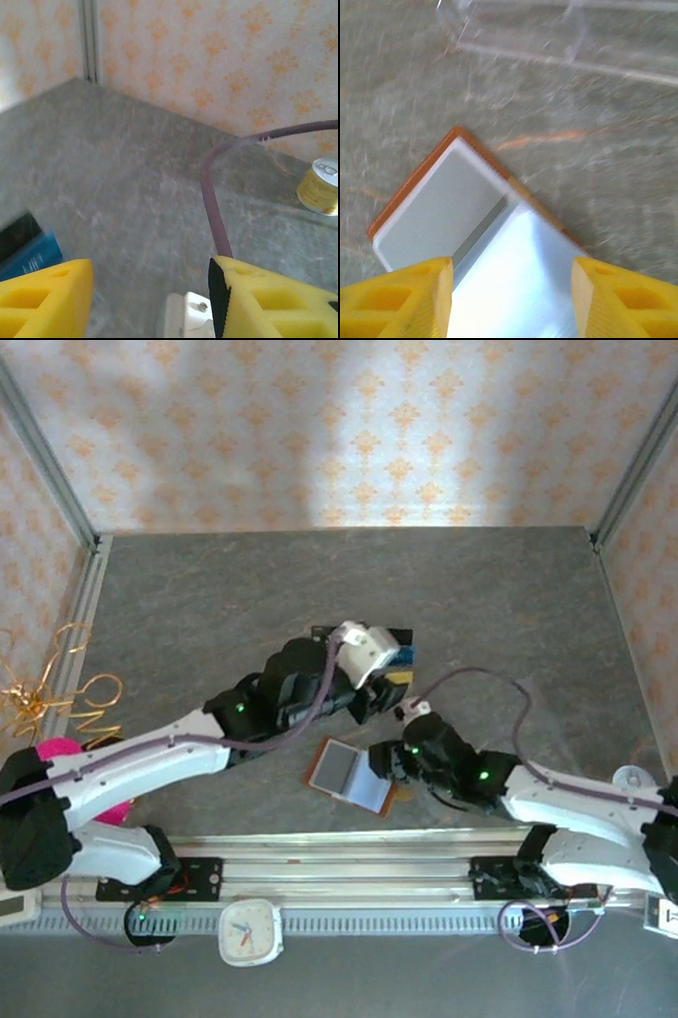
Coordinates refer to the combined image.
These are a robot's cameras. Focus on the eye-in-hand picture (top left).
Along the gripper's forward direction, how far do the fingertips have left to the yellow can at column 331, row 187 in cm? 30.4 cm more.
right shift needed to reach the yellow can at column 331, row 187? Yes
